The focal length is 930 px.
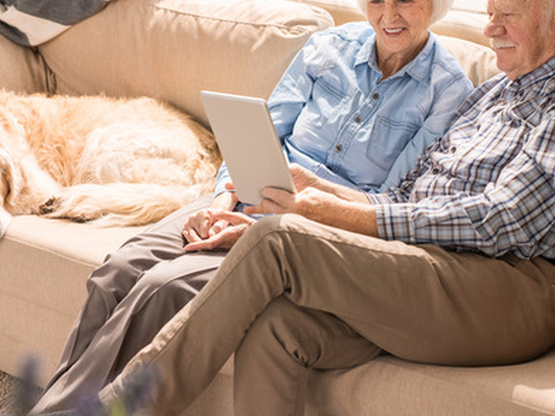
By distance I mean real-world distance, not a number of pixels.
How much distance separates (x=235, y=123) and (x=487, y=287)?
0.61 metres

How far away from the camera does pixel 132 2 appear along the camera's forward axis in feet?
9.73

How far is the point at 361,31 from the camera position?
2.39m

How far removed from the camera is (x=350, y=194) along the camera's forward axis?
215 centimetres

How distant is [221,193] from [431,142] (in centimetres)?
53

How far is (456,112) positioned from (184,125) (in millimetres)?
866

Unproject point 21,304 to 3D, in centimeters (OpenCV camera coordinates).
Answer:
(-66, 25, 245)

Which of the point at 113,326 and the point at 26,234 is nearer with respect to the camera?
the point at 113,326

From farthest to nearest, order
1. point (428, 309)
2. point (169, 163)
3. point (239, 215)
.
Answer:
point (169, 163), point (239, 215), point (428, 309)

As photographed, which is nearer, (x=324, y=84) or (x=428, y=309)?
(x=428, y=309)

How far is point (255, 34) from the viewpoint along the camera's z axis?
8.81ft

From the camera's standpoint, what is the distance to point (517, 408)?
1657 millimetres

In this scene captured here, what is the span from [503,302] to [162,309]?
0.71 m

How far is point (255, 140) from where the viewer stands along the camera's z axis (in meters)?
1.94

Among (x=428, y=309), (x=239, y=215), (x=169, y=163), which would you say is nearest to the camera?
(x=428, y=309)

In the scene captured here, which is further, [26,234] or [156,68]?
[156,68]

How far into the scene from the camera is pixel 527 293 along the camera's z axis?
1809mm

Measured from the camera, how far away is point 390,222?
1.90 metres

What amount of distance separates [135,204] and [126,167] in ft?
0.56

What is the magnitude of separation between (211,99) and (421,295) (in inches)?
23.2

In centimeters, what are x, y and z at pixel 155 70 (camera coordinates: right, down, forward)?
(-38, -43, 288)

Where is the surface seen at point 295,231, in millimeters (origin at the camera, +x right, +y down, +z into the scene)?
(34, 45, 1784)

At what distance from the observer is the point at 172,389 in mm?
1822
